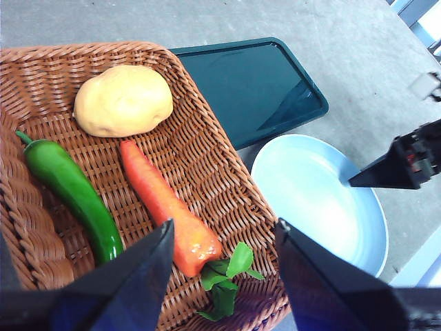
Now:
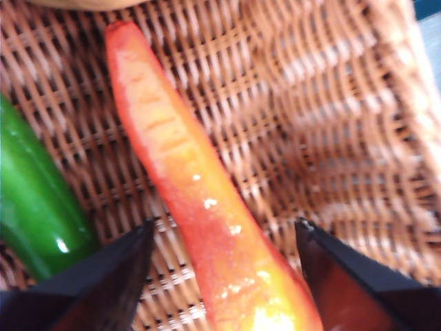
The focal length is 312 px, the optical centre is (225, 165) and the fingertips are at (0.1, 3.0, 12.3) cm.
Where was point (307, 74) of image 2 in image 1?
[197, 159]
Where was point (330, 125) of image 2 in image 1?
[209, 176]
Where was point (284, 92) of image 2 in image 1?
[189, 168]
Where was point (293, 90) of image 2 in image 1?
[193, 167]
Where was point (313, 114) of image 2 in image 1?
[202, 174]
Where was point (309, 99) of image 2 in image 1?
[200, 168]
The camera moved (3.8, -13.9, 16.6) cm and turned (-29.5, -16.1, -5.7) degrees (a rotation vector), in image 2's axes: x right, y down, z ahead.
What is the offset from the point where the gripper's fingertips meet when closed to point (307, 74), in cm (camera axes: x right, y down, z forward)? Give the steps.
In image 1: (197, 159)
Lens distortion: small
Without the rotation = (197, 159) rotated by (29.5, 16.1, 5.7) degrees = (300, -21)
Disparity in y = -21 - 74 = -95 px
Pixels from centre = -21 - 165 = -186 px
Depth = (focal length · move down - pixels from centre · move ahead) / disparity = (312 · (-13.9) - (-186) · 16.6) / (-95) = (-4336.8 - (-3087.6)) / (-95) = -1249.2 / (-95) = 13.1 cm
Right of the camera = (x - centre x) · depth / focal length = (307 - 225) · 13.1 / 312 = 3.4 cm
Down from the camera = (y - centre y) · depth / focal length = (74 - 165) · 13.1 / 312 = -3.8 cm
Offset = (right, down, depth) - fingertips = (3.4, -3.8, 13.1) - (0.1, 3.0, 12.3) = (3.3, -6.8, 0.8) cm
Is that point where the fingertips would close? no
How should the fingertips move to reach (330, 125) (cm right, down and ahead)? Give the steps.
In image 1: (209, 176)
Lens distortion: small
Without the rotation = (209, 176) rotated by (29.5, 16.1, 5.7) degrees = (312, 3)
Disparity in y = 3 - 125 = -122 px
Pixels from centre = 3 - 165 = -162 px
Depth = (focal length · move down - pixels from centre · move ahead) / disparity = (312 · (-13.9) - (-162) · 16.6) / (-122) = (-4336.8 - (-2689.2)) / (-122) = -1647.6 / (-122) = 13.5 cm
Right of the camera = (x - centre x) · depth / focal length = (330 - 225) · 13.5 / 312 = 4.5 cm
Down from the camera = (y - centre y) · depth / focal length = (125 - 165) · 13.5 / 312 = -1.7 cm
Offset = (right, down, depth) - fingertips = (4.5, -1.7, 13.5) - (0.1, 3.0, 12.3) = (4.4, -4.7, 1.2) cm
Is that point where the fingertips would close? no
